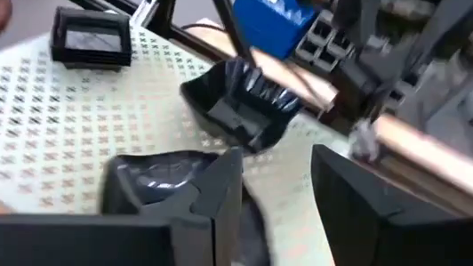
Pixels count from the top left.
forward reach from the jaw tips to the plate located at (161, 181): 3.8 cm
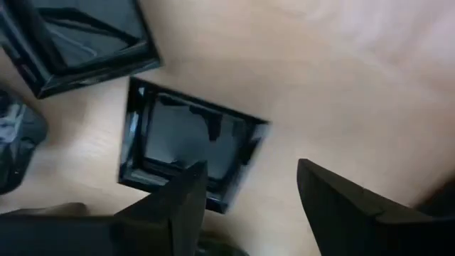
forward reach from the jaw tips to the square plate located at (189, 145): 1.6 cm
